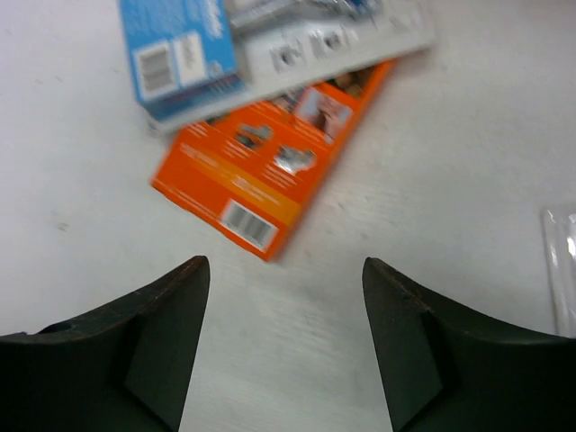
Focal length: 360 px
**Hey, is the hand aimed at the blister card located at (301, 49) to within about 4.9 centimetres? (yes/no)**
yes

**Are my finger tips less than 4.5 centimetres off from the orange box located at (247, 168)? (yes/no)**
no

**How far forward, along the gripper's axis, is the blister card located at (301, 49) from the tips of the jaws? [cm]**
The along-axis distance from the fingertips to the blister card located at (301, 49) works out to 14.0 centimetres.

